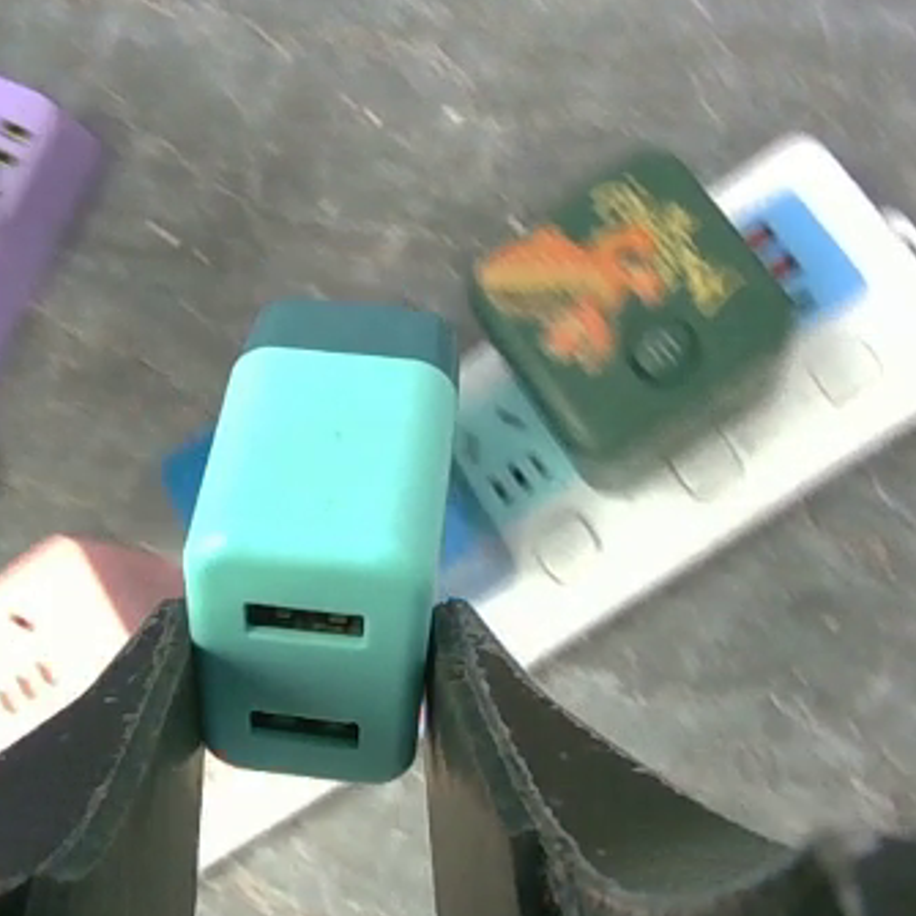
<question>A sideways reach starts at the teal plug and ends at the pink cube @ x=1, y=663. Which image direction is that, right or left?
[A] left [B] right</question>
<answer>[A] left</answer>
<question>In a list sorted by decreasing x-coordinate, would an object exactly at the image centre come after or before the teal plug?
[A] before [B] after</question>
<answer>[A] before</answer>
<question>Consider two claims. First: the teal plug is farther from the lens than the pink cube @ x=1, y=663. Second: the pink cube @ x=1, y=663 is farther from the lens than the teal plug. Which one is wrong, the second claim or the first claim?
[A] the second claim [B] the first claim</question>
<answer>[B] the first claim</answer>
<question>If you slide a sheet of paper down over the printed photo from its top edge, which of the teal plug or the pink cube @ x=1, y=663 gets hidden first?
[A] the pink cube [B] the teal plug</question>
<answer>[B] the teal plug</answer>
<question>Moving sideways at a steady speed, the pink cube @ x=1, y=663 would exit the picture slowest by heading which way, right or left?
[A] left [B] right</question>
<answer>[B] right</answer>
